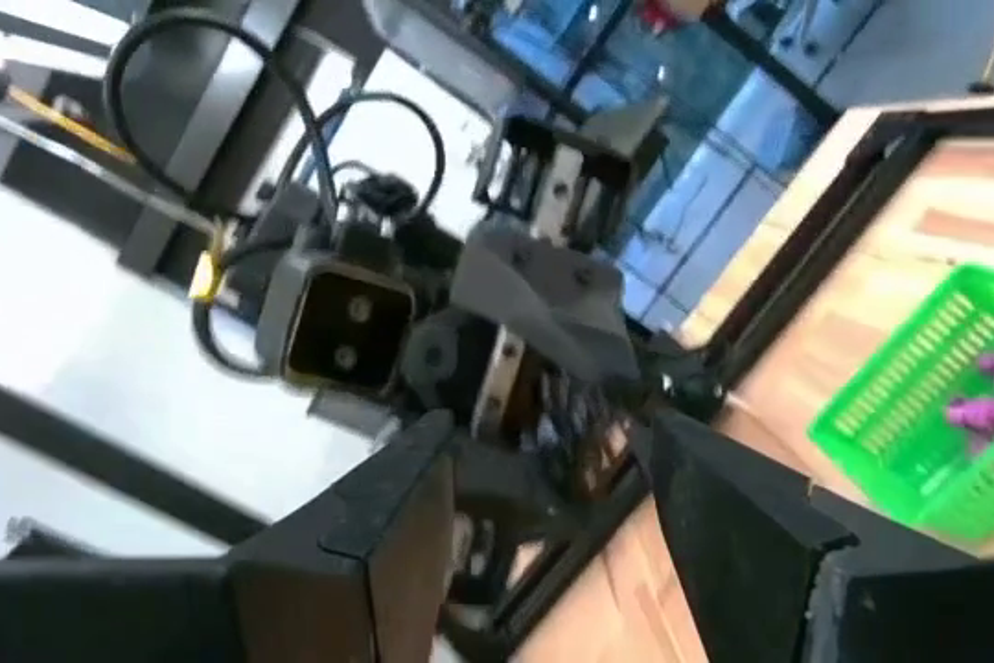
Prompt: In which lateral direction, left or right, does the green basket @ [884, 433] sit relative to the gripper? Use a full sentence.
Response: Relative to the gripper, the green basket @ [884, 433] is on the right.

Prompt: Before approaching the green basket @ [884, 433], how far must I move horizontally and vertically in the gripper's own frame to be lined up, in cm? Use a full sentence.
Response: In gripper coordinates, pointing the fingers straight at the green basket @ [884, 433] calls for a shift of 25.5 centimeters right and 15.8 centimeters down.

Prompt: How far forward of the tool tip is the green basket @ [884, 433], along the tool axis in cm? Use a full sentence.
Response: Depth-wise, along the approach, the green basket @ [884, 433] lies in front of the fingers by 26.8 centimeters.

